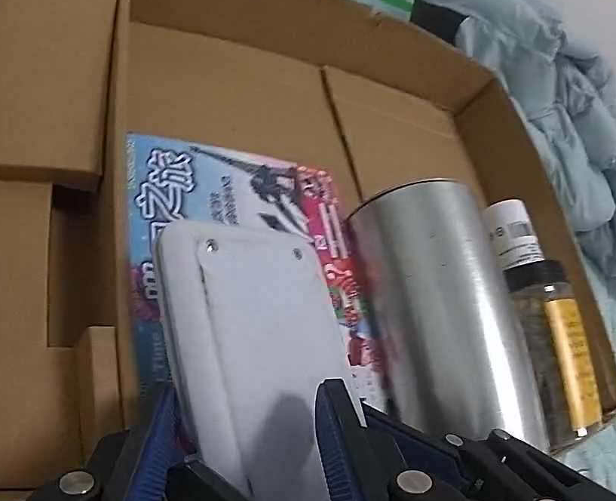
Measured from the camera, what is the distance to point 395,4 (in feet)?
2.690

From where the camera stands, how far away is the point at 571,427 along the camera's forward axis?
251 millimetres

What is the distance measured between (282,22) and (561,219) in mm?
305

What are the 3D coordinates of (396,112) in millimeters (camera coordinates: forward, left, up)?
(441, -89, 135)

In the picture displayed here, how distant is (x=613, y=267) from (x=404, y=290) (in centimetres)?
55.3

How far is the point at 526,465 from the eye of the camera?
0.144 meters

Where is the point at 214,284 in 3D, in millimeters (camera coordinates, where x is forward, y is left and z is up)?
(140, 28, -10)

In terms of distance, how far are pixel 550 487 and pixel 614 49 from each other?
1.441m

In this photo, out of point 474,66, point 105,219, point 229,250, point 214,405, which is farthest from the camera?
point 474,66

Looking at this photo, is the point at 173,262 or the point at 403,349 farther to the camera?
the point at 403,349

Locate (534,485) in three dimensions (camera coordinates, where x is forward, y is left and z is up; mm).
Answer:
(137, -83, -81)

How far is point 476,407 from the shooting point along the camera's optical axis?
21.5 cm

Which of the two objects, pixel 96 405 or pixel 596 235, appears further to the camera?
pixel 596 235

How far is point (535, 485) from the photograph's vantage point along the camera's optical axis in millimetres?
136

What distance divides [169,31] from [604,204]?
56.1cm

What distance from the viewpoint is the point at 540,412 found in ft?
0.729

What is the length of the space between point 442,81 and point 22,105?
409 mm

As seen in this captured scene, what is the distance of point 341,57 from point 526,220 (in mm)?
227

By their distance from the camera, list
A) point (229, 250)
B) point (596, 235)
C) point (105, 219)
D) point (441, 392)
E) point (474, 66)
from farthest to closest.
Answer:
point (596, 235)
point (474, 66)
point (441, 392)
point (105, 219)
point (229, 250)

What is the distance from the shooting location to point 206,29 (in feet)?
1.163

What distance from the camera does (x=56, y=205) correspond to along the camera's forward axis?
7.97 inches

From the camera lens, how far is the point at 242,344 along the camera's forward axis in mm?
139

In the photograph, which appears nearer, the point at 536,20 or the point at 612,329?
the point at 536,20
